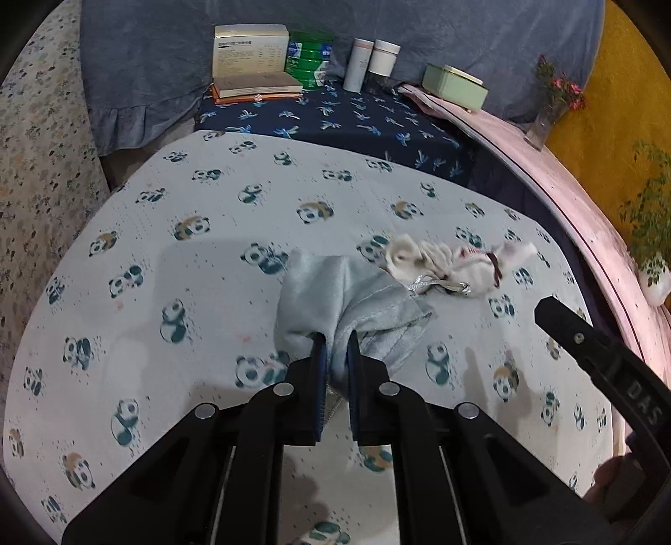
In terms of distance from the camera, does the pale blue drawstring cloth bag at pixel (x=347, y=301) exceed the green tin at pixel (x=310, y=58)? No
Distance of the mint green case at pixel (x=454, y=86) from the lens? 57.9 centimetres or so.
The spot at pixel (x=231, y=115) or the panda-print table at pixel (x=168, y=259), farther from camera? The spot at pixel (x=231, y=115) sits farther back.
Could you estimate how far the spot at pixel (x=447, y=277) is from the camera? It's about 20.1 centimetres away.
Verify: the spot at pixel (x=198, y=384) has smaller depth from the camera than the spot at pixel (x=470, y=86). Yes
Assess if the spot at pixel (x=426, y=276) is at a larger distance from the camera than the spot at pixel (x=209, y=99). No
